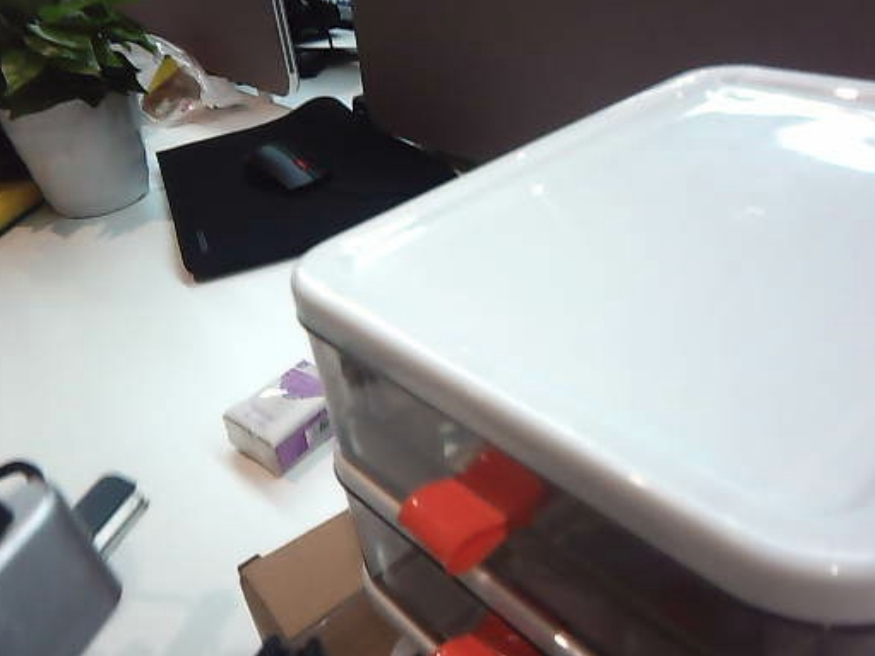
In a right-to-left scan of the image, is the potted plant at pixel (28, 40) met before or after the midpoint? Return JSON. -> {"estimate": "after"}
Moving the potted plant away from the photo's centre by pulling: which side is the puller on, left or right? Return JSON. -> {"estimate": "left"}
